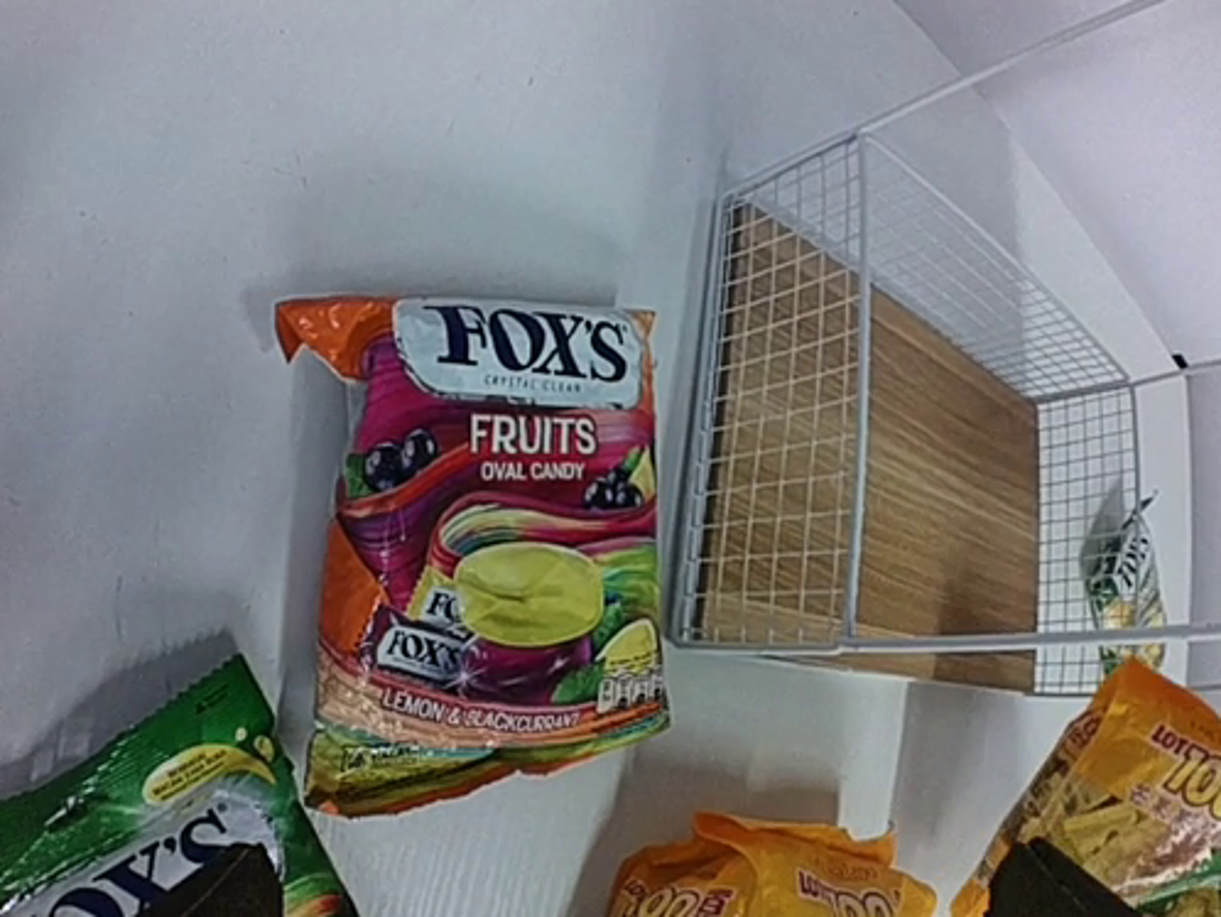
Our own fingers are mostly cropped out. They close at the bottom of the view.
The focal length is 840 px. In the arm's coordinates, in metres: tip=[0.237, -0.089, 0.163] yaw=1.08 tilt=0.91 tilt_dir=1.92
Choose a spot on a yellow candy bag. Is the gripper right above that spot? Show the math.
Yellow candy bag: at (1156, 793)
Going straight down, the gripper lands at: (278, 745)
Gap right in the picture ≈ 0.305 m
Gap up in the picture ≈ -0.044 m
Picture right, in the arm's axes = (cos(yaw), sin(yaw)) = (cos(1.08), sin(1.08)) = (0.471, 0.882)
Picture up, in the arm's axes = (-sin(yaw), cos(yaw)) = (-0.882, 0.471)
Move = gap right · picture right + gap up · picture up = 0.305 · (0.471, 0.882) + (-0.044) · (-0.882, 0.471) = (0.182, 0.248) m
Target = tip + move = (0.237, -0.089) + (0.182, 0.248) = (0.419, 0.159) m
Distance to move = √(0.182² + 0.248²) = 0.308 m
Lined up (within 0.02 m)? 0.308 ≥ 0.02, so no
